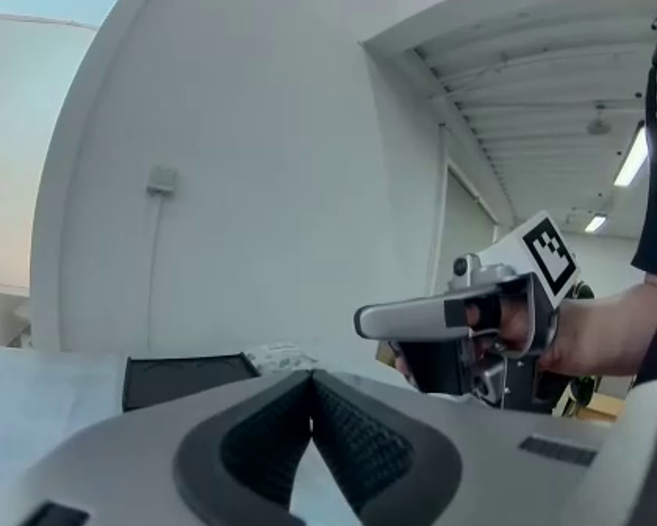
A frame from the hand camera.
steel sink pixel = Not in the image.
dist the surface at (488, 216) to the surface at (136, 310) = 5.003 m.
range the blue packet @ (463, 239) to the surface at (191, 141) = Not found.
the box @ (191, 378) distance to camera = 0.368 m.
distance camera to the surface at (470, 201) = 3.075 m.
